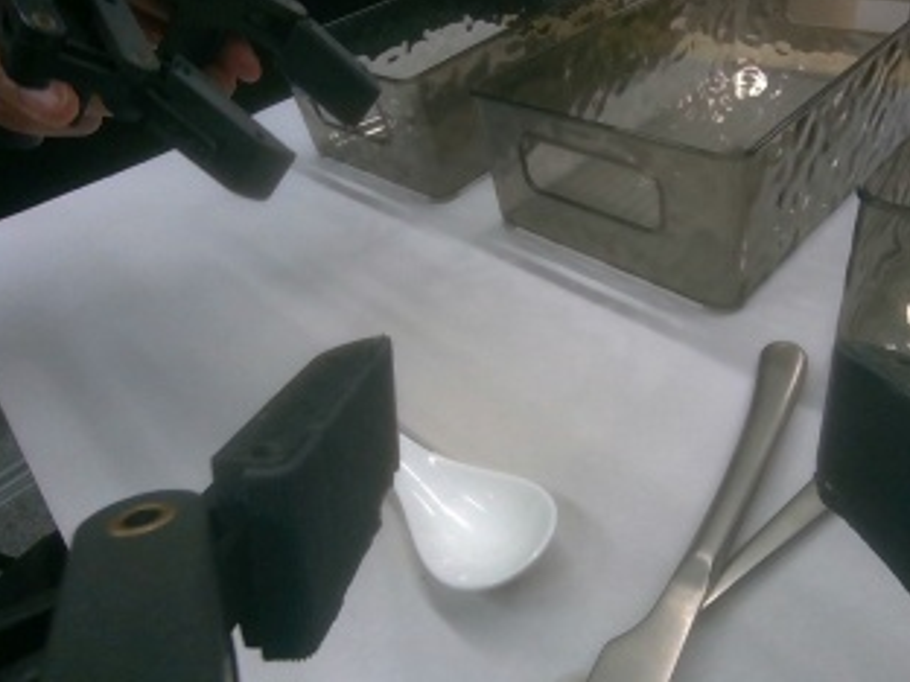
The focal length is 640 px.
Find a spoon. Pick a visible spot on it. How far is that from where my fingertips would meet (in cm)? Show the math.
Where the fingertips would meet: pixel (600, 369), depth ~ 11.2 cm
Spoon: pixel (473, 523), depth ~ 22.0 cm
Forward = object depth - fingertip depth = 22.0 - 11.2 = 10.8 cm
Right of the fingertips ~ -3.5 cm
Down from the fingertips ~ 6.0 cm
Distance = sqrt(forward**2 + right**2 + down**2) = sqrt(10.8**2 + (-3.5)**2 + 6.0**2) = 12.8 cm
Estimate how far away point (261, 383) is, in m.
0.289
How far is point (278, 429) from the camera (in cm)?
7.2
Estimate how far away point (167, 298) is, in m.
0.354
